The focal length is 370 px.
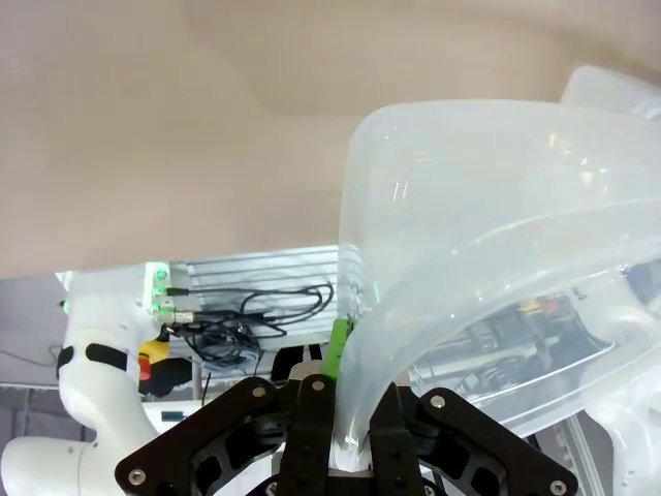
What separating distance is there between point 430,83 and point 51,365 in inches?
119.02

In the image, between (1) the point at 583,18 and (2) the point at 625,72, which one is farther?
(2) the point at 625,72

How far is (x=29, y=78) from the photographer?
0.592ft

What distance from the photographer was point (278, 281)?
64.2 cm

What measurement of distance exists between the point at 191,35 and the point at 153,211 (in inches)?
6.29

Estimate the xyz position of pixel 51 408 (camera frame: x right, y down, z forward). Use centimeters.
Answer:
(-240.3, 133.4, 237.5)

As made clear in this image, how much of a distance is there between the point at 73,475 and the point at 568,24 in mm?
644

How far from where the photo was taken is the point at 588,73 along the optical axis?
26.2 centimetres

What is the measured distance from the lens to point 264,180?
0.304 m

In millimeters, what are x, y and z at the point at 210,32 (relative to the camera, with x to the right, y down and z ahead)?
(-76, -140, 201)

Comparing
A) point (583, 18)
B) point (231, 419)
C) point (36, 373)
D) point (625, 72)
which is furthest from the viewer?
point (36, 373)

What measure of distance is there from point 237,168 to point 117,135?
0.100 metres

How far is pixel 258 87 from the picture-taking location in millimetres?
240

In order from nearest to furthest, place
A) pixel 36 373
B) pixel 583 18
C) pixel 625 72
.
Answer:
pixel 583 18
pixel 625 72
pixel 36 373

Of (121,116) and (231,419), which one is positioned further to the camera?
(121,116)

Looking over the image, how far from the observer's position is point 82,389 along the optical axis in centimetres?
34.9

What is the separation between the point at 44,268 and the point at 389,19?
40.3cm

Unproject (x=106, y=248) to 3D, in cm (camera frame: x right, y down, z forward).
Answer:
(-21.9, -0.5, 32.2)

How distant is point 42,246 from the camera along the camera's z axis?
0.299 m

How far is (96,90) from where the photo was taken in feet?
0.682

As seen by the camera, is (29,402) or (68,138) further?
(29,402)

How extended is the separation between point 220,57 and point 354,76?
3.73 inches

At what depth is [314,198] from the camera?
33.0cm
